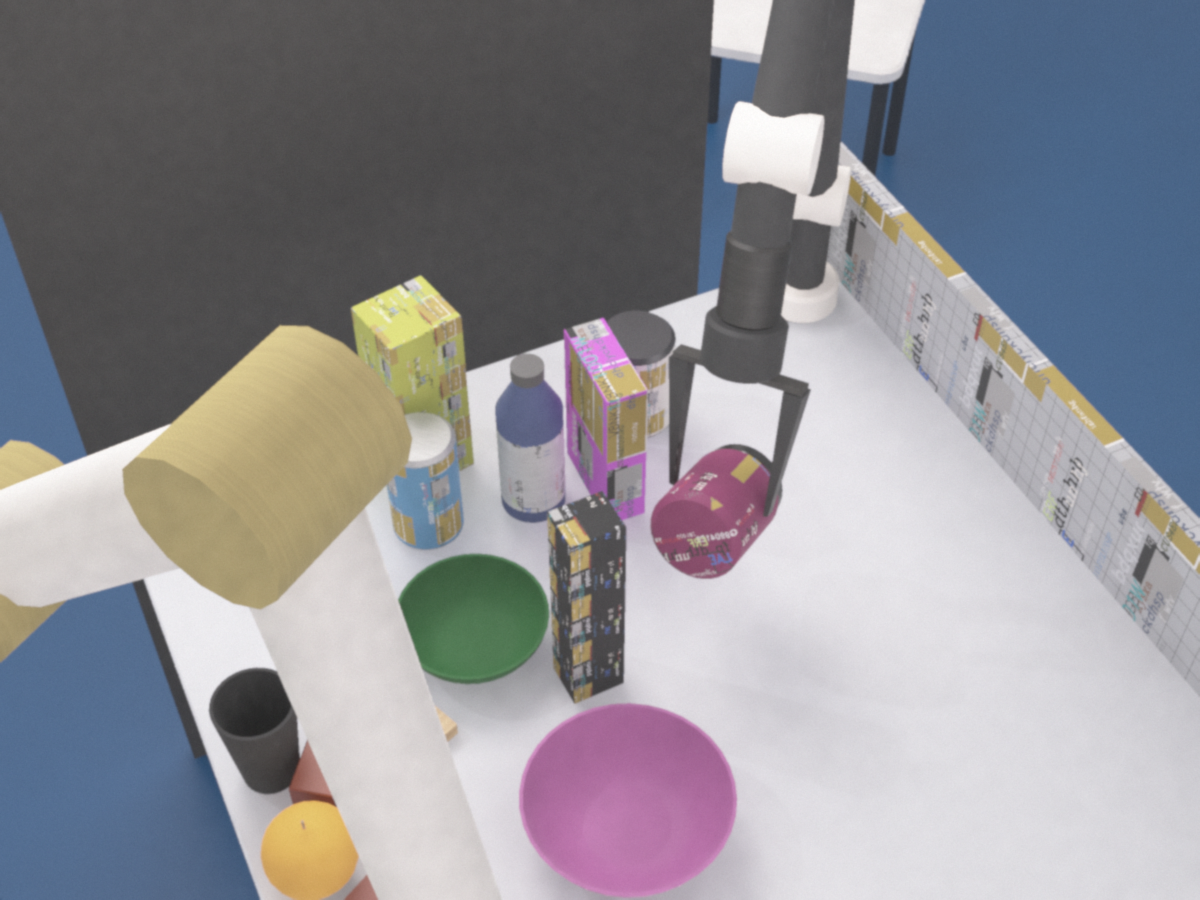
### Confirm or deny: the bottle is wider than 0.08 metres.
no

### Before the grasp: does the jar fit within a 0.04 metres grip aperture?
no

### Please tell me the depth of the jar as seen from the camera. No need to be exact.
1.3 metres

